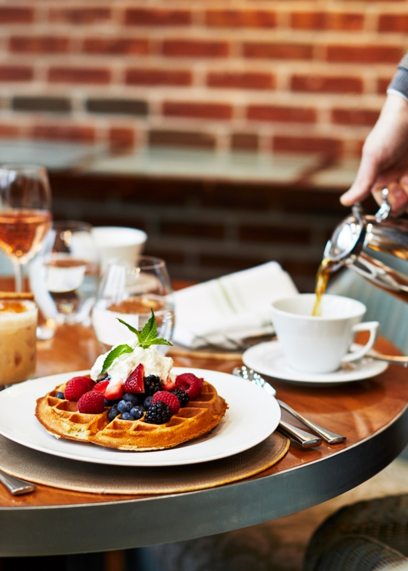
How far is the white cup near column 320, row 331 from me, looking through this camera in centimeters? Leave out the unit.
111.0
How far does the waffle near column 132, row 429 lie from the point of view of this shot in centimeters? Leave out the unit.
90.8
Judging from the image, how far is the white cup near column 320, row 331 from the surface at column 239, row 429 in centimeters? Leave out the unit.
21.0
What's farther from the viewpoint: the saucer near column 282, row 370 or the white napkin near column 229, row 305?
white napkin
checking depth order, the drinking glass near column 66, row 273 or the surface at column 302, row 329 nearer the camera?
surface at column 302, row 329
